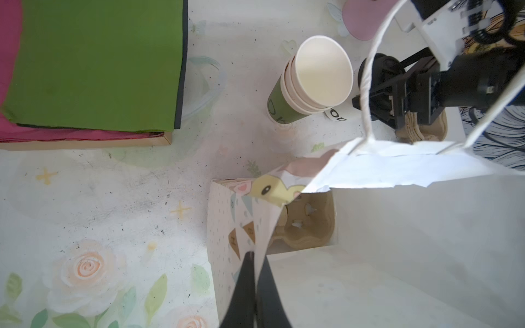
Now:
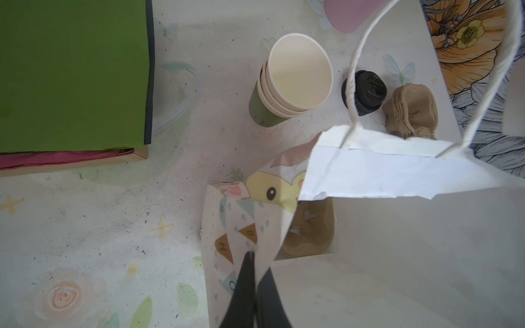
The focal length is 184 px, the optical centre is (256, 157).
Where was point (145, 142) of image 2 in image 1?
[175, 126]
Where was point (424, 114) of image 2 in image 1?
[434, 125]
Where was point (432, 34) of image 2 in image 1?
hidden
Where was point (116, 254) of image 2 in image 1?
[137, 231]
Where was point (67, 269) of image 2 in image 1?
[93, 241]
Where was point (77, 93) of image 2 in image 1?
[116, 77]
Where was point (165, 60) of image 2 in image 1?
[192, 54]
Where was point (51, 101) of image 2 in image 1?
[93, 83]
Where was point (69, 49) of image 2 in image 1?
[111, 37]
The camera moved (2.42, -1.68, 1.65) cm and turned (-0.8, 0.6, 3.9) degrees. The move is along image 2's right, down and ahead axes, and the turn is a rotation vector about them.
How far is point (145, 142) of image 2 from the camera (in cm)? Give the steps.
Same point in image 1: (175, 126)
Lens distortion: small
With the camera's turn undone = (175, 126) rotated by (0.8, -0.6, -3.9) degrees = (170, 129)
Parallax in x = 170 - 145 = 25 px
Pixels from centre = 170 - 256 = -86 px
Depth = (focal length × move right - pixels from centre × move ahead) / parallax = (184 × 2.42 - (-86) × 1.65) / 25 = (445.28 - (-141.9)) / 25 = 587.18 / 25 = 23.5 cm
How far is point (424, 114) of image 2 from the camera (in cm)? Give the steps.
Same point in image 1: (434, 125)
Lens distortion: small
With the camera's turn undone = (434, 125) rotated by (0.8, -0.6, -3.9) degrees = (428, 111)
Parallax in x = 428 - 424 = 4 px, too small to triangulate
Depth by eye ≈ 41.7 cm
